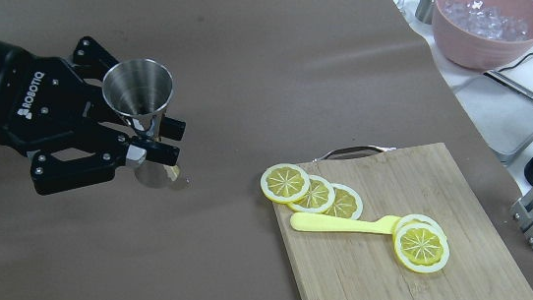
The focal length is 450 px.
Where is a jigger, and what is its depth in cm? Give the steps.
Position in the image: (138, 91)
Edges: (102, 85), (167, 104)
Apparent size = √((167 − 102)² + (104 − 85)²) = 68 px
Physical size ≈ 4.7 cm
Depth = focal length × physical size / apparent size = 450 × 4.7 / 68 = 31.1 cm
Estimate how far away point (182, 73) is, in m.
0.677
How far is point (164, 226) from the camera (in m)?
0.530
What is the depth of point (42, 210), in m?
0.537
